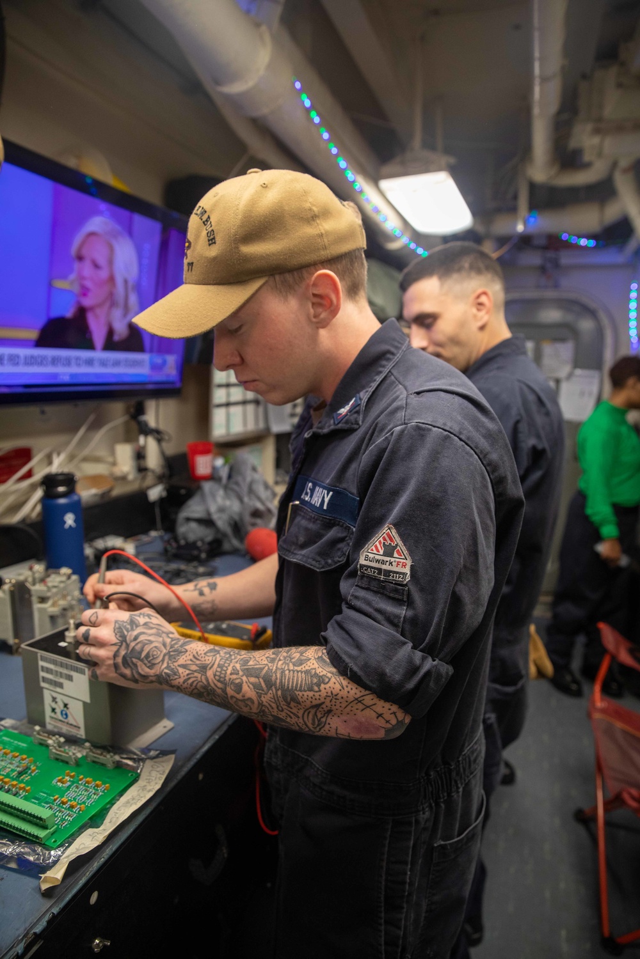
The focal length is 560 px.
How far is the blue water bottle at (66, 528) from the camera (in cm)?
167.6
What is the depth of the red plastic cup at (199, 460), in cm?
241.8
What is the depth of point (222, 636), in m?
1.37
